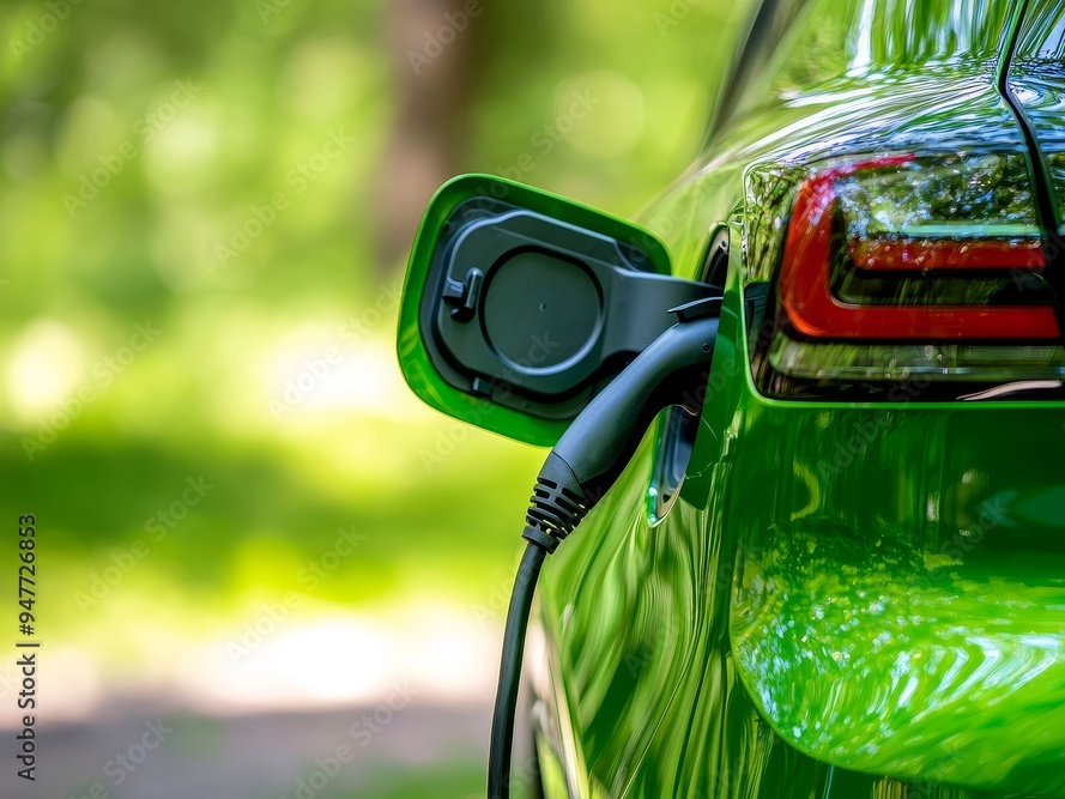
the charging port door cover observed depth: 104 cm
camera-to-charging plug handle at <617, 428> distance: 96 cm
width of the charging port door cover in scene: 17 cm
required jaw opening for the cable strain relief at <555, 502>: 4 cm
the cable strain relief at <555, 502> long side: 6 cm
